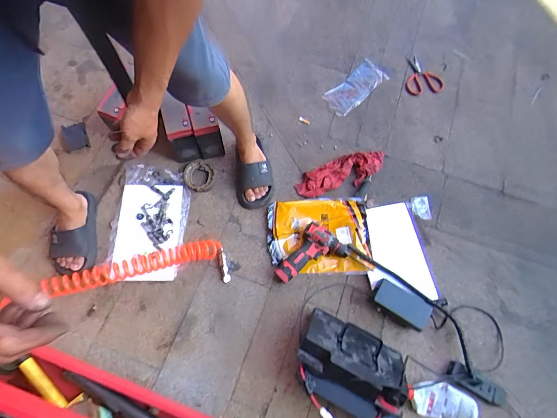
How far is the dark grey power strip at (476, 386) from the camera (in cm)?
86.0
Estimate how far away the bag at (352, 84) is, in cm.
117.4
